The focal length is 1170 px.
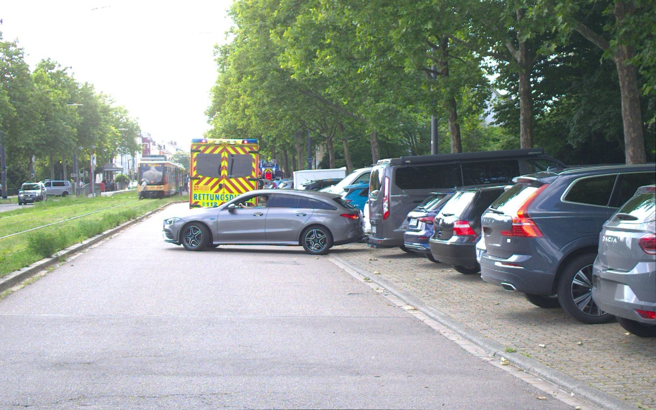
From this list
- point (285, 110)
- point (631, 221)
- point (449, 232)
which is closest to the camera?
point (631, 221)

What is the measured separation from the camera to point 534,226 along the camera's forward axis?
12211 millimetres

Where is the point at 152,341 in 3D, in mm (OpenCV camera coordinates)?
(-1678, 1350, 11352)

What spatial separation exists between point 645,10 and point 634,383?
19.6 metres

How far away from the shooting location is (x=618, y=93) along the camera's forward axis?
3512 cm

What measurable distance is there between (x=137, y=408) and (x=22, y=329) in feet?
14.9

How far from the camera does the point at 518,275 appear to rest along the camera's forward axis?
12303 millimetres

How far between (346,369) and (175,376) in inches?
58.2

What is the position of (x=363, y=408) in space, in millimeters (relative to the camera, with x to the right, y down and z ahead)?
(261, 1429, 8102)

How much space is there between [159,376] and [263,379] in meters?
0.83

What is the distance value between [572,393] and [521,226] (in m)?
3.82

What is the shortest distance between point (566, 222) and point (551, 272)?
544 mm

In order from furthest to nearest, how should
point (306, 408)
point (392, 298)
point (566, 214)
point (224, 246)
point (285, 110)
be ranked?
point (285, 110) → point (224, 246) → point (392, 298) → point (566, 214) → point (306, 408)

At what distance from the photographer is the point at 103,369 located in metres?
9.66

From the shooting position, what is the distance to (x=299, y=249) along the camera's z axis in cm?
2742

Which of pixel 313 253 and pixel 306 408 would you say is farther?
pixel 313 253

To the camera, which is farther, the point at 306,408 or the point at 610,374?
the point at 610,374

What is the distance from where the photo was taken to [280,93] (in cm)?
6580

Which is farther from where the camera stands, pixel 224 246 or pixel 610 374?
pixel 224 246

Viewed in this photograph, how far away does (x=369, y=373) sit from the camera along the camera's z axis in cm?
980

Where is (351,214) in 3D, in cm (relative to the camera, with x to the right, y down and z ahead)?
(58, 31, 2598)

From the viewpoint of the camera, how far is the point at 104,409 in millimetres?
7924

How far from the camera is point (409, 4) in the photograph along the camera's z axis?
95.3 ft
